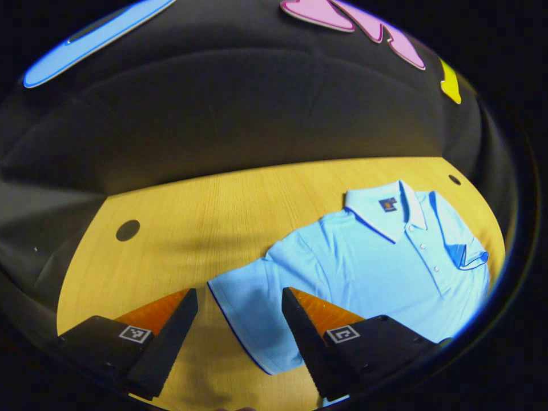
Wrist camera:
Query: In the actual world, the wooden table at (196, 229) is how far from the tabletop at (127, 230)? Reply in plain English.
Result: approx 13.7cm
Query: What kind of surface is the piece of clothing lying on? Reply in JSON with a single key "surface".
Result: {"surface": "light wooden tabletop"}
Query: The wooden table at (196, 229) nearer to the lens than the light blue polo shirt at (378, 262)? Return a boolean.
Result: false
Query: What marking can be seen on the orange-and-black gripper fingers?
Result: Each finger has a small black-and-white square marker on it.
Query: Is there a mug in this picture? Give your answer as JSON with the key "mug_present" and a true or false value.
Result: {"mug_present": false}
